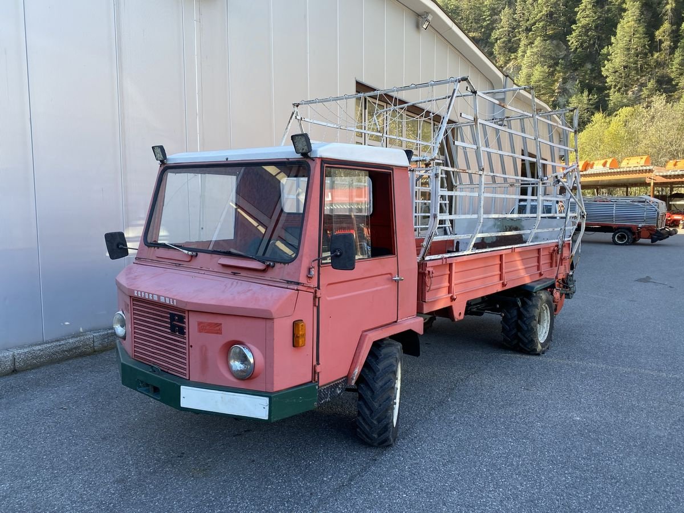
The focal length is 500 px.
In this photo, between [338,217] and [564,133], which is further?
[564,133]

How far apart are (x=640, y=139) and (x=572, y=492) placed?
45.9 m

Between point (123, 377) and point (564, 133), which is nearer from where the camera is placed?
point (123, 377)

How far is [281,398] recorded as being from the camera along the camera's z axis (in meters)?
2.86

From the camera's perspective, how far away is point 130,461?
3475mm

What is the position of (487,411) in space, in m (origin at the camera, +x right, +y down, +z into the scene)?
(1.29, 1.37, 4.40)

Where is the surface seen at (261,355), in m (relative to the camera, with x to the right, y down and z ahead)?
(-0.46, 0.57, 2.84)

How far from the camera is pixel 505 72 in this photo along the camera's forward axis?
693 inches

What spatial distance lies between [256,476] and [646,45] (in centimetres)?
6446

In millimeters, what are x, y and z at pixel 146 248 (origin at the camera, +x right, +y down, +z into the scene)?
(-1466, -58, 3725)

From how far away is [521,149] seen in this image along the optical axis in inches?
700

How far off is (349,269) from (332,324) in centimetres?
45

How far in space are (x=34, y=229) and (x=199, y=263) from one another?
320 centimetres

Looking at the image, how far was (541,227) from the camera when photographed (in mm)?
7012

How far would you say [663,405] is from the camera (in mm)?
4559

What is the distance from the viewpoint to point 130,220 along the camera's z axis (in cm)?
633

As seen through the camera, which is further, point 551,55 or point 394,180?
point 551,55

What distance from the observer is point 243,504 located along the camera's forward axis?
2.98m

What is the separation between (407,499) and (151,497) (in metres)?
1.57

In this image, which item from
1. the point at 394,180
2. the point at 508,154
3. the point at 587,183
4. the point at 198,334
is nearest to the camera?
the point at 198,334

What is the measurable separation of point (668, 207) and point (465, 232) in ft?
102

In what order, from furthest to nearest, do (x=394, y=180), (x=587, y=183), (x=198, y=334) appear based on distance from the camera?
(x=587, y=183), (x=394, y=180), (x=198, y=334)

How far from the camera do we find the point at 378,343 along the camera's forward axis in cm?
363
